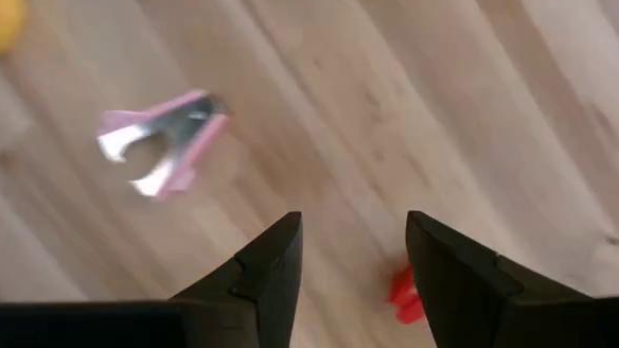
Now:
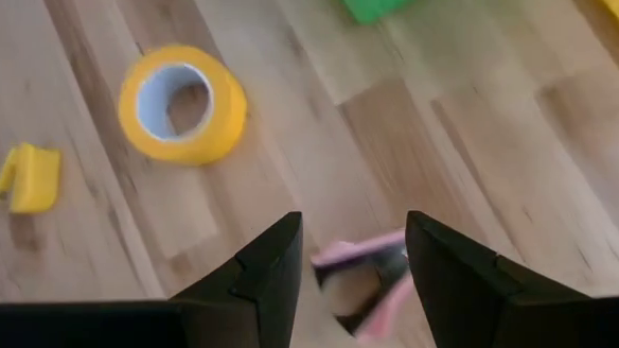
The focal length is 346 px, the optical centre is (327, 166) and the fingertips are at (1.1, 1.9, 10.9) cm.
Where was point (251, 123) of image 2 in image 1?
[29, 5]
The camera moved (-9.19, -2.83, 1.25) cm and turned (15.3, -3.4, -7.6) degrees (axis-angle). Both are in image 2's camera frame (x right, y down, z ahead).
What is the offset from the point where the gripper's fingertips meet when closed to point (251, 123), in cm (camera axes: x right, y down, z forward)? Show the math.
In image 1: (29, 5)
Lens distortion: small
Corrected for the turn = (29, 5) rotated by (-15.3, 3.4, 7.6) degrees = (102, 81)
Disparity in x = 102 - 251 = -149 px
Pixels from centre = 102 - 327 = -225 px
Depth = (focal length * move right - pixels from centre * move ahead) / disparity = (346 * (-9.19) - (-225) * 1.25) / (-149) = (-3179.74 - (-281.25)) / (-149) = -2898.49 / (-149) = 19.5 cm
Right of the camera = (x - centre x) * depth / focal length = (251 - 327) * 19.5 / 346 = -4.3 cm
Down from the camera = (y - centre y) * depth / focal length = (123 - 166) * 19.5 / 346 = -2.4 cm
From the fingertips = (right, down, depth) - fingertips = (-4.3, -2.4, 19.5) - (1.1, 1.9, 10.9) = (-5.4, -4.3, 8.6) cm
Would the fingertips close on that exact spot? no
